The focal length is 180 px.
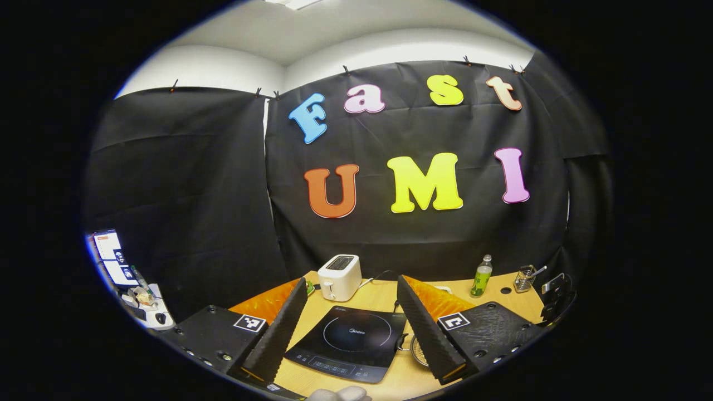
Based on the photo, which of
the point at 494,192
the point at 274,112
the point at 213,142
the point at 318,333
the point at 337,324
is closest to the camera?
the point at 318,333

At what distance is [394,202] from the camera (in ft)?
2.565

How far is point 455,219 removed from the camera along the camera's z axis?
693 mm

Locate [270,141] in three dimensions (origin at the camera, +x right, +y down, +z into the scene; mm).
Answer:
(-539, -441, 983)

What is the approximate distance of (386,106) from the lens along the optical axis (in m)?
0.733

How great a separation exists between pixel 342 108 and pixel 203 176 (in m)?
0.816

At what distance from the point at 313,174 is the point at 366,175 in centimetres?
27.8

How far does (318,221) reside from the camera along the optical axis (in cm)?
89.9

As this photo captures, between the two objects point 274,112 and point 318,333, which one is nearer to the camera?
point 318,333

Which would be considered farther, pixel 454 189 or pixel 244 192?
pixel 244 192

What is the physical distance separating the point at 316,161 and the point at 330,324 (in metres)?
0.822

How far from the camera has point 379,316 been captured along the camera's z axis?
1.419 ft

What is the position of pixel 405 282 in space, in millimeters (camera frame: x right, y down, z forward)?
(42, 75, 131)

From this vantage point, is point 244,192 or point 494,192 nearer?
point 494,192

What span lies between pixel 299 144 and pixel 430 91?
76.8cm

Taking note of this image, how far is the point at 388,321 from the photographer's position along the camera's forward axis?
405 mm

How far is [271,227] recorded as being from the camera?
934mm

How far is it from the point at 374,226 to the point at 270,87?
4.588 ft

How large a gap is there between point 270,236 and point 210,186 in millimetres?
460

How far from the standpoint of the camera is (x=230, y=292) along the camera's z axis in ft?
2.114

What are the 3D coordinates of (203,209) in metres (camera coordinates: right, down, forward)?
(-0.731, 0.035, 0.629)

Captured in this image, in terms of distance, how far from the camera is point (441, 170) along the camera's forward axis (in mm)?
698

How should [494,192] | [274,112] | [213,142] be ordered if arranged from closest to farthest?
1. [494,192]
2. [213,142]
3. [274,112]
